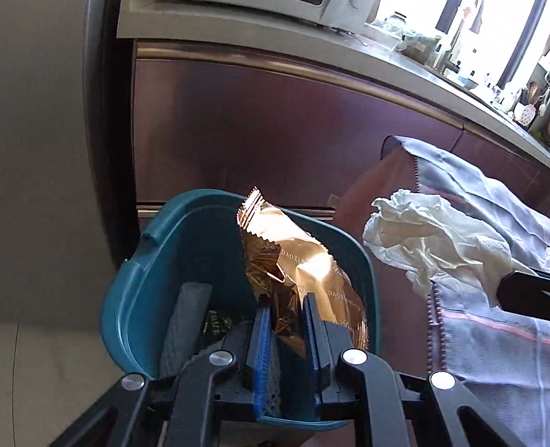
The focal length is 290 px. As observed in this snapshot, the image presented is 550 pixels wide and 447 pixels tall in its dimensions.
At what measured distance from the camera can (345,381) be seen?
2.74 inches

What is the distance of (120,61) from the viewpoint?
35.2 cm

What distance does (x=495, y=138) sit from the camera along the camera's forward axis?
2.034 ft

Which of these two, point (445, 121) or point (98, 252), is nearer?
point (98, 252)

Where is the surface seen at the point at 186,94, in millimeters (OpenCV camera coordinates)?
(-138, -199, 403)

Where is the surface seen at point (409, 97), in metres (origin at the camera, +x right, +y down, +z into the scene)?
(0.261, -0.249, 0.487)

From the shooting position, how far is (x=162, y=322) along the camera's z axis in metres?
0.260

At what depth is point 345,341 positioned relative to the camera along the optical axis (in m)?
0.085

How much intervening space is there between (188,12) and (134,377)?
451 millimetres

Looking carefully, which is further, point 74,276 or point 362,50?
point 74,276

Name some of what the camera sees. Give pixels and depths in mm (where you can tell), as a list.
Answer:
- gold snack wrapper [297, 263]: 122 mm
- tissue [424, 245]
- grey roll [184, 329]: 281 mm
- teal trash bin [142, 291]: 198 mm

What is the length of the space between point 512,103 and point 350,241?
5.937ft

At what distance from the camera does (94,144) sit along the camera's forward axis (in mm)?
349

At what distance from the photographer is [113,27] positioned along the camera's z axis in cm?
29.3

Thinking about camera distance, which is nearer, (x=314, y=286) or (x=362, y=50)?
(x=314, y=286)

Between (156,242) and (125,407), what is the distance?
175 mm

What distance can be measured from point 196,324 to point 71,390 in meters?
0.654

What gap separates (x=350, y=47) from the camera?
0.405 m
